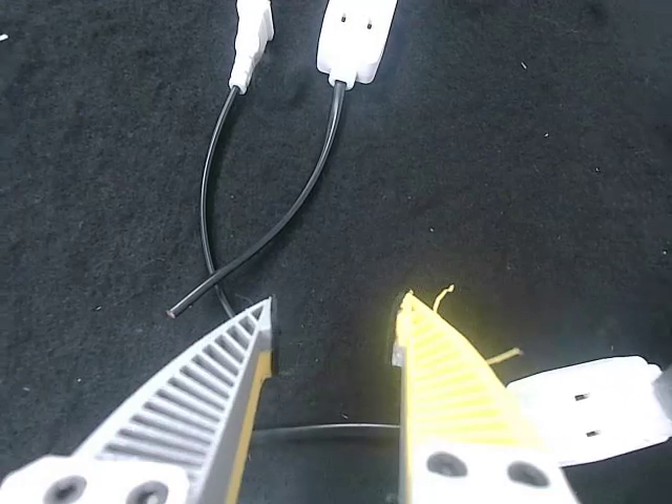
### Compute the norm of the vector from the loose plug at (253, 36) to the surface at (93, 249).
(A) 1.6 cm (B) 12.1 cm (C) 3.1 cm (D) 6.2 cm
(B)

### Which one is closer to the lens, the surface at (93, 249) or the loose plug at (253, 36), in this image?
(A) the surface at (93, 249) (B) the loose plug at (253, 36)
(A)

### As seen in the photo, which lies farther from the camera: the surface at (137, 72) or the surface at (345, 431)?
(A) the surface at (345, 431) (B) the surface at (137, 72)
(B)

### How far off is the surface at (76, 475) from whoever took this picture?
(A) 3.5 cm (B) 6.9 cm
(B)

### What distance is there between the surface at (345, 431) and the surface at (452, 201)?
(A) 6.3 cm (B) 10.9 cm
(B)

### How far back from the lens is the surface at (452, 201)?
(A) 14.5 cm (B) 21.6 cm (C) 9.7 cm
(B)

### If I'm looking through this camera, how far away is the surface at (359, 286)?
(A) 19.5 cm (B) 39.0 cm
(A)

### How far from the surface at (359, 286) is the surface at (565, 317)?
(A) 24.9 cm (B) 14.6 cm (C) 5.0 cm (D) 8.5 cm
(D)

